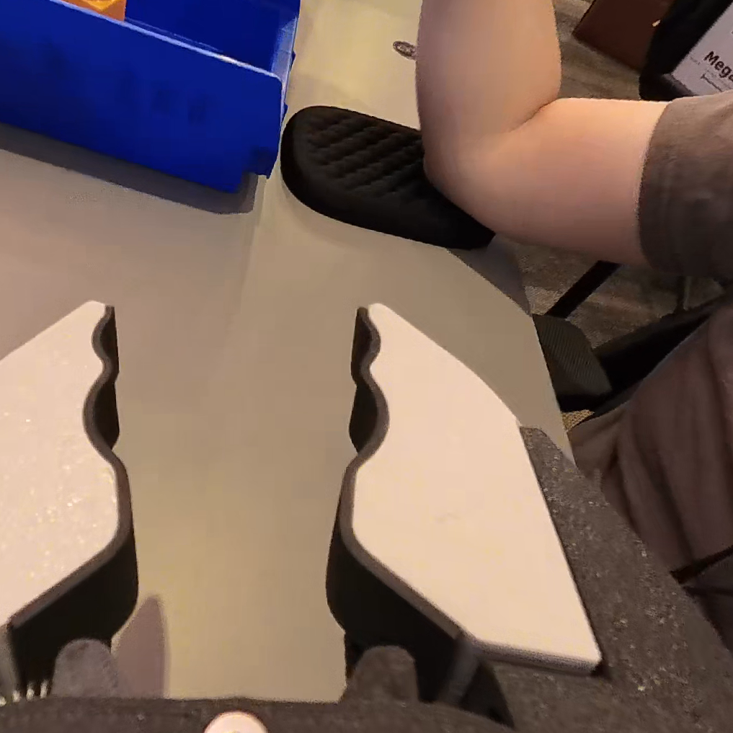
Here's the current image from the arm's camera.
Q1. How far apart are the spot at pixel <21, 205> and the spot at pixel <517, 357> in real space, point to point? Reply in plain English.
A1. distance from the spot at pixel <21, 205> to the spot at pixel <517, 357> is roughly 35.0 centimeters

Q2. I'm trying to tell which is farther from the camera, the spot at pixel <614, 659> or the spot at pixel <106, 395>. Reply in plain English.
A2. Of the spot at pixel <614, 659> and the spot at pixel <106, 395>, the one sitting further away is the spot at pixel <106, 395>.

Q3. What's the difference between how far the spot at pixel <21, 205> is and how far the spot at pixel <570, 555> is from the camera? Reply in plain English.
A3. The depth gap between the spot at pixel <570, 555> and the farther spot at pixel <21, 205> is 24.2 centimeters.

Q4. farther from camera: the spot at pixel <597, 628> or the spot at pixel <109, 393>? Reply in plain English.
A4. In terms of distance to the camera, between the spot at pixel <597, 628> and the spot at pixel <109, 393> the larger belongs to the spot at pixel <109, 393>.

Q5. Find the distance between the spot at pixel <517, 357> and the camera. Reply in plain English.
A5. Along the camera's viewing axis, the spot at pixel <517, 357> is 44.4 centimeters out.

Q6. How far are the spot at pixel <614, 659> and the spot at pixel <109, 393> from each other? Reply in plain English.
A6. Going straight from the spot at pixel <614, 659> to the spot at pixel <109, 393> covers 7.7 centimeters.

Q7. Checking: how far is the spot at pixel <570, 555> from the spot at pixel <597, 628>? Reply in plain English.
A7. distance from the spot at pixel <570, 555> to the spot at pixel <597, 628> is roughly 1.0 centimeters

